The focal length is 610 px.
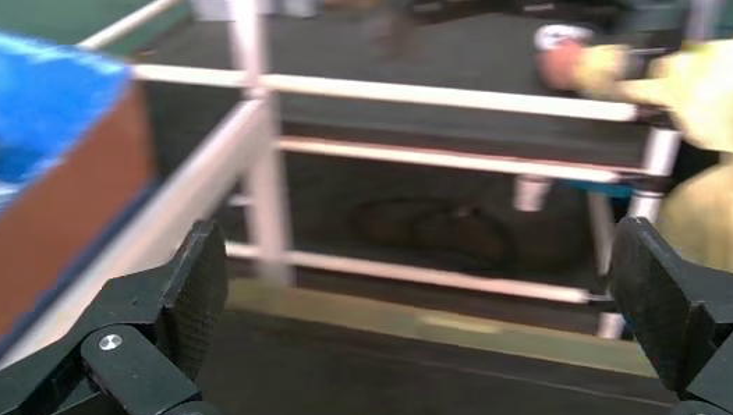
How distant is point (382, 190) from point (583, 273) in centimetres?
51.6

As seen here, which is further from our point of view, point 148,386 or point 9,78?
point 9,78

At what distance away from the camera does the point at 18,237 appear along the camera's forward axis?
0.953ft

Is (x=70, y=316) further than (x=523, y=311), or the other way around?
(x=523, y=311)

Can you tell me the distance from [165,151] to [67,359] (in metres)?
0.418

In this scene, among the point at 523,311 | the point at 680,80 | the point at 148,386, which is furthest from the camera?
the point at 523,311

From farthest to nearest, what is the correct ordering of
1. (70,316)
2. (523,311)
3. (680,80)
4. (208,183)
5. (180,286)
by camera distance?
1. (523,311)
2. (680,80)
3. (208,183)
4. (70,316)
5. (180,286)

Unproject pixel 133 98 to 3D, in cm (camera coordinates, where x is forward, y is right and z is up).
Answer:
(37.0, -14.1, 6.6)

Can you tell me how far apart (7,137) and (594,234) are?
123.4 centimetres

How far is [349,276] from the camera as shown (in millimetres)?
1295

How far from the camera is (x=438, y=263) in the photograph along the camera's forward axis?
1299 mm

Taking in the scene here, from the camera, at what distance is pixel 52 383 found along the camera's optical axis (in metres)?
0.102

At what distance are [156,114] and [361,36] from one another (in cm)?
89.5

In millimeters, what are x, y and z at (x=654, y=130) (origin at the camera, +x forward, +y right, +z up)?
(990, 477, 128)

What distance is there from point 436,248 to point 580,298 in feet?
1.040

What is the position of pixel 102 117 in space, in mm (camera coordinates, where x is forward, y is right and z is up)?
(336, -145, 49)

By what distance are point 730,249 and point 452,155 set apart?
581 millimetres

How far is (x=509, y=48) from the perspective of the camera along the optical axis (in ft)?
4.209

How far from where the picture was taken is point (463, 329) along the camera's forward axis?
59.6 cm

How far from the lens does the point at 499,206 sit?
1.461 m

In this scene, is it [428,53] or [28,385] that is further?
[428,53]

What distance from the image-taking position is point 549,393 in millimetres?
537

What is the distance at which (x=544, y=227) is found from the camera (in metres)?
1.397
